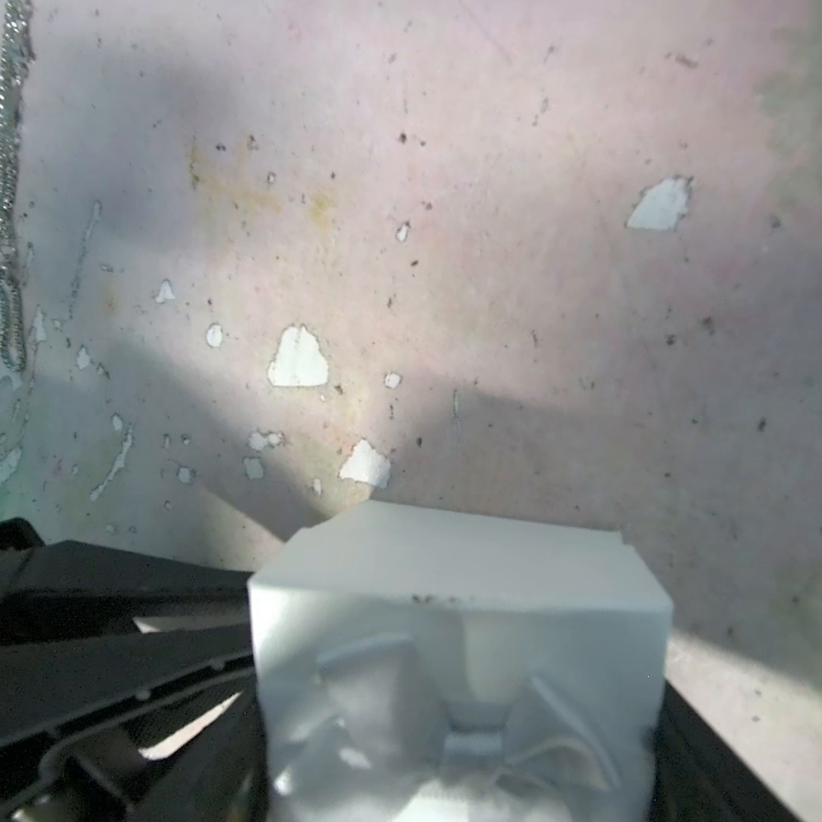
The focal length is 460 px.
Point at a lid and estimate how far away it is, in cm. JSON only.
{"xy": [461, 676], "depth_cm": 7.4}
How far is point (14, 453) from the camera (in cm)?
19.6
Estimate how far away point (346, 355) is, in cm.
13.2
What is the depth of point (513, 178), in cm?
10.9
